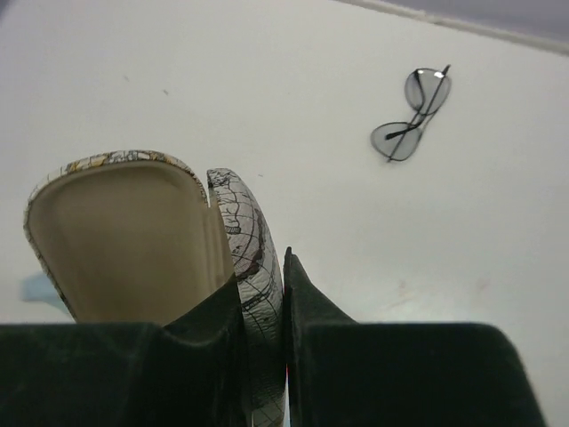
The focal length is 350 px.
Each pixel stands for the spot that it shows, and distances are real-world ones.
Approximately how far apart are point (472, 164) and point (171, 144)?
357 millimetres

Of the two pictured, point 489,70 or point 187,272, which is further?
point 489,70

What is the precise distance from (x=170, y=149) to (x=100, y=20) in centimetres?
23.4

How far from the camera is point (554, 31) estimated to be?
442 mm

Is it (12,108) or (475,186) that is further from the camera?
(12,108)

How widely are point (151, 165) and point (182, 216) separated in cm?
2.3

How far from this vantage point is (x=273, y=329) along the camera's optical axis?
9.1 centimetres

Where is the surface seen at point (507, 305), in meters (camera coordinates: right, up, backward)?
(0.228, -0.093, -0.357)

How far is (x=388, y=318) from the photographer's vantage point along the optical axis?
359 mm

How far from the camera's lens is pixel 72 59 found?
46.4cm

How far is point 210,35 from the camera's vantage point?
46.6cm

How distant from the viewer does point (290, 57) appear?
451mm

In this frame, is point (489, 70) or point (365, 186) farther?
point (489, 70)

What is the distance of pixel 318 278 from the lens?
1.222ft

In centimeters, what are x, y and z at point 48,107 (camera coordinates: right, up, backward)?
(-30.8, 14.0, -44.5)

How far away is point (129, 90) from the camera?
1.466 feet

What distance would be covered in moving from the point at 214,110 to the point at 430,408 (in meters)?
0.442
